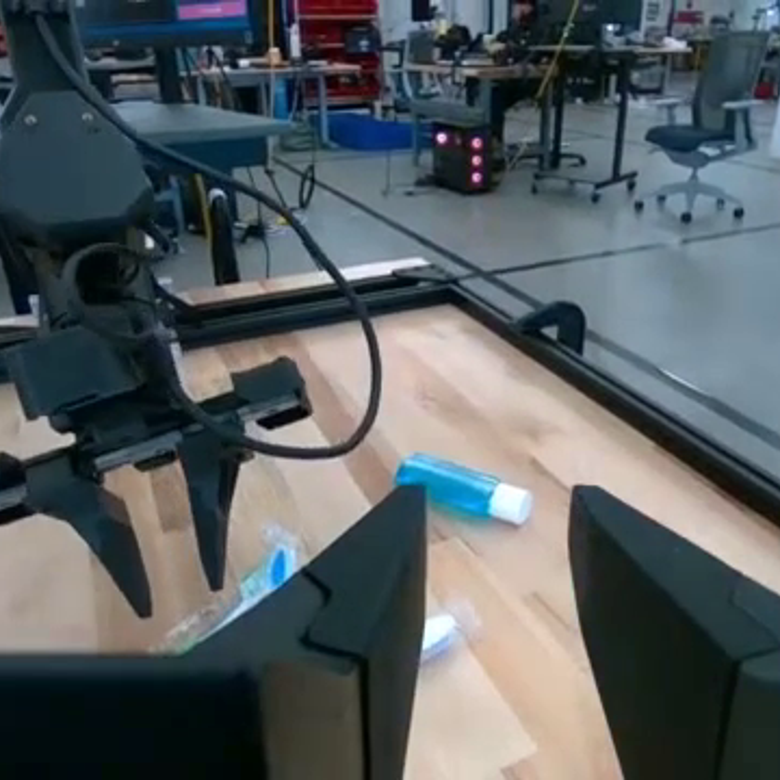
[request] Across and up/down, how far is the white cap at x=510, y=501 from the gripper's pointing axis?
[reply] 3.9 cm right, 16.7 cm down
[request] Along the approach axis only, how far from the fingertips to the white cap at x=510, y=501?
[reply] about 30.2 cm
